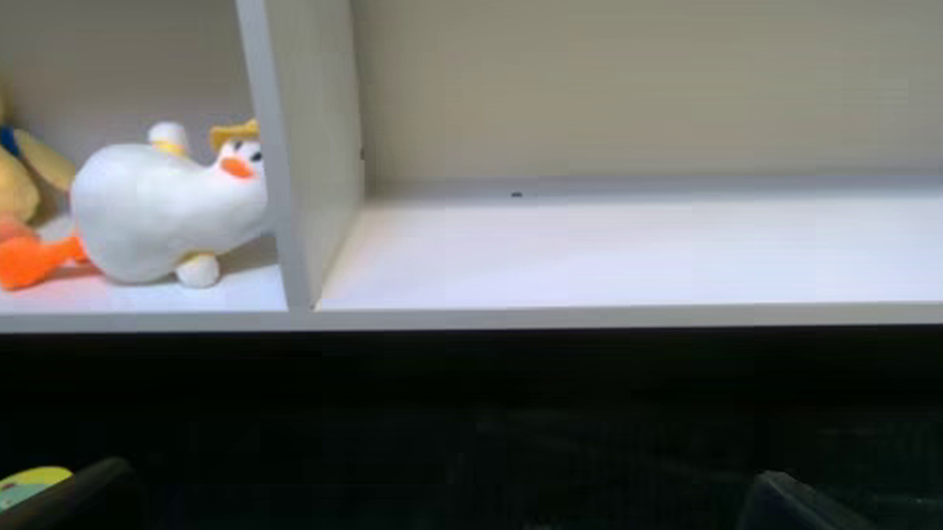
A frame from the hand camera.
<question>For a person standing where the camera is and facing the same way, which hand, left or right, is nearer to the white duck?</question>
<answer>left</answer>
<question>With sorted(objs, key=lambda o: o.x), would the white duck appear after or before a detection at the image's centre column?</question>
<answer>before</answer>
